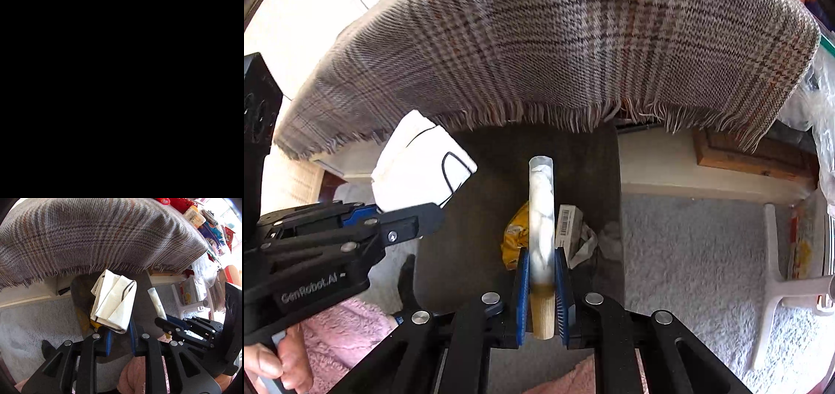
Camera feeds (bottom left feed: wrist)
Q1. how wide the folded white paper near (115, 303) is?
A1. Approximately 1.5 inches.

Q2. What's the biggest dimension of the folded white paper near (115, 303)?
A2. Best guess, 2.2 inches.

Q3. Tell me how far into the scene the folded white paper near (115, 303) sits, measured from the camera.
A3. Around 3.5 inches.

